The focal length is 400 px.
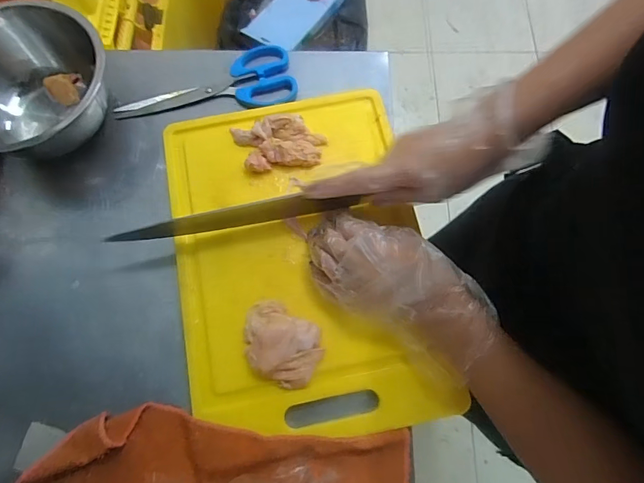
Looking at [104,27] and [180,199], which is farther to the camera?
[104,27]

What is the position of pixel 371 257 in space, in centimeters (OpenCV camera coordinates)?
(4.0, 1.3, 32.8)

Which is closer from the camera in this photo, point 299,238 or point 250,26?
point 299,238

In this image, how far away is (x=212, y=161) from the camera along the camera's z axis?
429 mm

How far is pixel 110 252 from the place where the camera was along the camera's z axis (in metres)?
0.404

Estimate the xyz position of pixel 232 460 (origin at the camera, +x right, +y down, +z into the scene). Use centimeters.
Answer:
(-7.7, 18.7, 34.1)

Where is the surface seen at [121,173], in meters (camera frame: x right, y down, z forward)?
(-0.220, -0.074, 0.434)

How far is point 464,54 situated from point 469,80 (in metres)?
0.096

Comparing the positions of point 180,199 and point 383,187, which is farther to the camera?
point 180,199

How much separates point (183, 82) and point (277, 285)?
0.267 metres

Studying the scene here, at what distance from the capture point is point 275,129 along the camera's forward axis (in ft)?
1.391

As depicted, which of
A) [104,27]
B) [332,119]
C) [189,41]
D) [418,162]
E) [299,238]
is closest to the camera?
[418,162]

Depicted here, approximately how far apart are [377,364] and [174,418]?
0.625 feet

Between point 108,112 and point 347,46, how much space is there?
500 millimetres

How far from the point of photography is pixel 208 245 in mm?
399

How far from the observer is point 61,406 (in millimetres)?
363

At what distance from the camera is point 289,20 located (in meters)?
0.780

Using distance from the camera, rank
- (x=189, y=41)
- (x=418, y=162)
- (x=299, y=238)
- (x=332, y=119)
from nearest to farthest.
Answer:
(x=418, y=162), (x=299, y=238), (x=332, y=119), (x=189, y=41)

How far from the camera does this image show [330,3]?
79.0cm

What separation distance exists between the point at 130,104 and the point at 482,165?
38.4 centimetres

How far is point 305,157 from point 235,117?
0.099 meters

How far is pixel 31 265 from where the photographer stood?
40.3 centimetres

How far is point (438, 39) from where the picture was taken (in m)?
1.526
